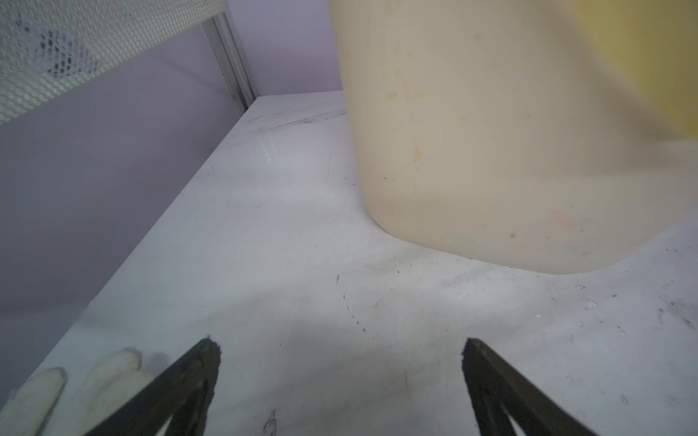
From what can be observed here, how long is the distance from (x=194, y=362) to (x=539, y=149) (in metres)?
0.142

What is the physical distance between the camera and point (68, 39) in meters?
0.137

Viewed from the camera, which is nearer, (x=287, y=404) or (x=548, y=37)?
(x=548, y=37)

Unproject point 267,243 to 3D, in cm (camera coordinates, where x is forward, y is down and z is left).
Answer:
(21.7, 2.3, 6.6)

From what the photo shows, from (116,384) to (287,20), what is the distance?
1.437 ft

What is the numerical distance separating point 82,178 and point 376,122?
279 millimetres

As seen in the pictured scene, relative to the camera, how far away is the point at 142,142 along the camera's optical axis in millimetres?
278

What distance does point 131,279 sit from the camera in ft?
0.707

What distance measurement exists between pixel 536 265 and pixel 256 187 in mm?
254

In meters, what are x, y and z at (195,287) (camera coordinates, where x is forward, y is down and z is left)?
(0.199, 0.055, 0.119)

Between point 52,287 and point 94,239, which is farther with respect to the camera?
point 94,239

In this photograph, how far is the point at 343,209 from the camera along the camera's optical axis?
0.229m

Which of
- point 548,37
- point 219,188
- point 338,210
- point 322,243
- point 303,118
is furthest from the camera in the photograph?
point 303,118

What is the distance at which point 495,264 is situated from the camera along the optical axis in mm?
170

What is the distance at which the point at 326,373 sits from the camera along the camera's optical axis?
0.474 ft

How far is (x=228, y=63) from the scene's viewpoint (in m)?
0.414

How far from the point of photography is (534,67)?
7.9 cm
